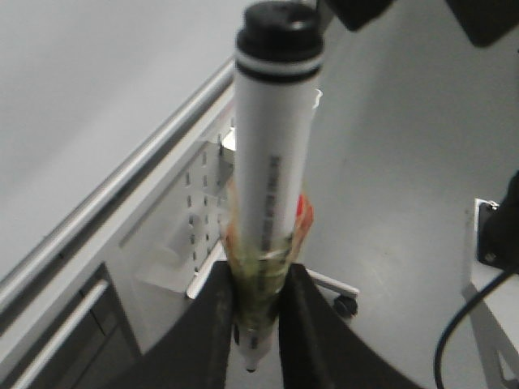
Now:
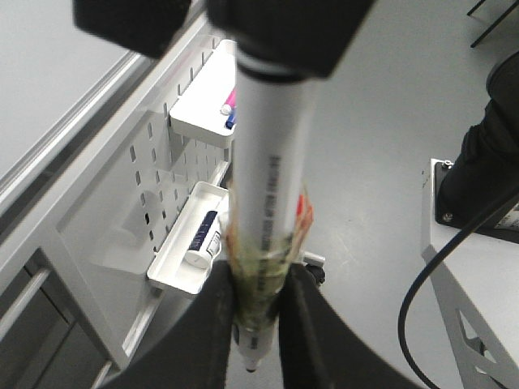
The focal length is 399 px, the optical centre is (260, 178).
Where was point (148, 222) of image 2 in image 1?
[193, 243]
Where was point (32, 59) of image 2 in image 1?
[116, 97]
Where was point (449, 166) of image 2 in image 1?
[494, 207]
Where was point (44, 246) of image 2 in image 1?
[107, 260]
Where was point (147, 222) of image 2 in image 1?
[191, 243]
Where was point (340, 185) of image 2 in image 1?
[378, 217]
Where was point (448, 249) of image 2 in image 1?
[489, 289]
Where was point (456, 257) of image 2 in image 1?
[498, 298]
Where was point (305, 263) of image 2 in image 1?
[339, 294]
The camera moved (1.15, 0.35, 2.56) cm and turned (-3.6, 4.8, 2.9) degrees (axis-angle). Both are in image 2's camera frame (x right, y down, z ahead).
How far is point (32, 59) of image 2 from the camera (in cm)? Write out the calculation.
Same point in image 1: (116, 97)
Lens distortion: small
Corrected for the turn = (116, 97) rotated by (3.6, -4.8, -2.9) degrees = (70, 76)
Shift in x = 70 - 32 = 38 px
Pixels from centre = 70 - 260 = -190 px
Depth = (focal length × move right - pixels from centre × move ahead) / shift = (399 × 1.15 - (-190) × 2.56) / 38 = (458.85 - (-486.4)) / 38 = 945.25 / 38 = 24.9 cm
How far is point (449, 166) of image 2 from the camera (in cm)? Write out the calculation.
Same point in image 1: (494, 207)
Lens distortion: small
Corrected for the turn = (494, 207) rotated by (3.6, -4.8, -2.9) degrees = (451, 171)
Shift in y = 171 - 166 = 5 px, too small to triangulate
Estimated depth ≈ 39.7 cm
